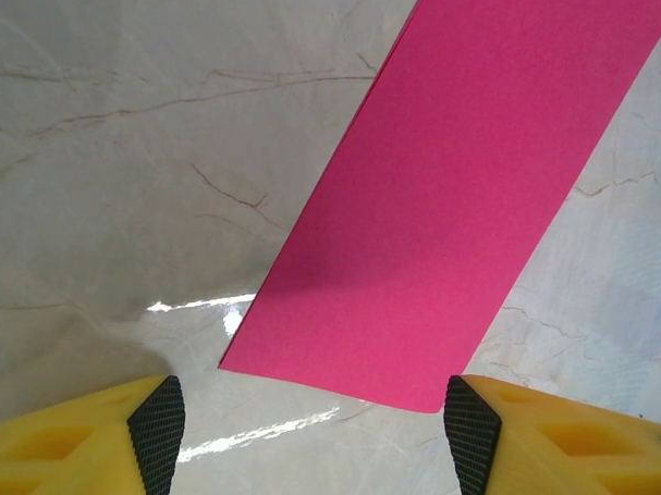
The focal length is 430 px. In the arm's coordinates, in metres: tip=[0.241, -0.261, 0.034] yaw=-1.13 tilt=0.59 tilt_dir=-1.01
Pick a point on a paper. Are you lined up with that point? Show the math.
Paper: at (510, 70)
Spot straight below the gripper: (273, 354)
Error right in the picture ≈ 0.075 m
Error up in the picture ≈ 0.065 m
Picture right, in the arm's axes = (cos(yaw), sin(yaw)) = (cos(-1.13), sin(-1.13)) = (0.427, -0.904)
Picture up, in the arm's axes = (-sin(yaw), cos(yaw)) = (0.904, 0.427)
Move = error right × picture right + error up × picture up = 0.075 × (0.427, -0.904) + 0.065 × (0.904, 0.427) = (0.091, -0.040) m
New position = tip + move = (0.241, -0.261) + (0.091, -0.040) = (0.332, -0.301) m
Length of the move = √(0.091² + (-0.040)²) = 0.099 m
Lined up (within 0.02 m)? 0.099 ≥ 0.02, so no
